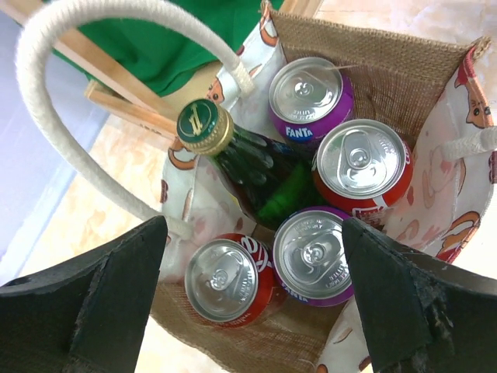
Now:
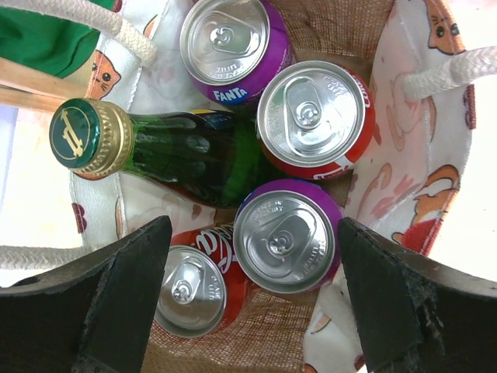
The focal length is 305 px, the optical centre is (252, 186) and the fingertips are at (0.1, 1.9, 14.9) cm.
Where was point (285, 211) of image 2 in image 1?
[323, 229]
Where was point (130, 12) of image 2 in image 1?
[245, 58]
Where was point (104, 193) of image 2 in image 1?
[183, 182]
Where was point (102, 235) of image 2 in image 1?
[173, 211]
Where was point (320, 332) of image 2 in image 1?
[341, 342]
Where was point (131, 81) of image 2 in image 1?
[229, 105]
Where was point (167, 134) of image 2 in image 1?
[247, 143]
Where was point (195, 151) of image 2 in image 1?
[262, 164]
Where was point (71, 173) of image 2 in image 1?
[167, 158]
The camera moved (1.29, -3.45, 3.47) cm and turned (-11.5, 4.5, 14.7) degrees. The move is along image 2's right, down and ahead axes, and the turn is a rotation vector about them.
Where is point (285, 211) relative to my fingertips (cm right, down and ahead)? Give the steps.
In image 1: (323, 229)
Lens distortion: small
With the camera's turn undone = (323, 229) rotated by (11.5, -4.5, -14.7) degrees = (299, 152)
Parallax in y = 152 - 211 = -59 px
Pixels from centre = 152 - 186 = -34 px
Depth = (focal length * move down - pixels from centre * move ahead) / parallax = (305 * (-3.45) - (-34) * 3.47) / (-59) = (-1052.25 - (-117.98)) / (-59) = -934.27 / (-59) = 15.8 cm
Right of the camera = (x - centre x) * depth / focal length = (285 - 252) * 15.8 / 305 = 1.7 cm
Down from the camera = (y - centre y) * depth / focal length = (211 - 186) * 15.8 / 305 = 1.3 cm
From the fingertips = (right, down, depth) - fingertips = (1.7, 1.3, 15.8) - (0.1, 1.9, 14.9) = (1.6, -0.6, 0.9) cm
Between the fingers? maybe
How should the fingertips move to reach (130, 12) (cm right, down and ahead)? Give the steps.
In image 1: (245, 58)
Lens distortion: small
With the camera's turn undone = (245, 58) rotated by (11.5, -4.5, -14.7) degrees = (174, -13)
Parallax in x = 174 - 130 = 44 px
Pixels from centre = 174 - 252 = -78 px
Depth = (focal length * move right - pixels from centre * move ahead) / parallax = (305 * 1.29 - (-78) * 3.47) / 44 = (393.45 - (-270.66)) / 44 = 664.11 / 44 = 15.1 cm
Right of the camera: about -6.2 cm
Down from the camera: about -8.8 cm
From the fingertips = (right, down, depth) - fingertips = (-6.2, -8.8, 15.1) - (0.1, 1.9, 14.9) = (-6.3, -10.7, 0.2) cm
Between the fingers? no
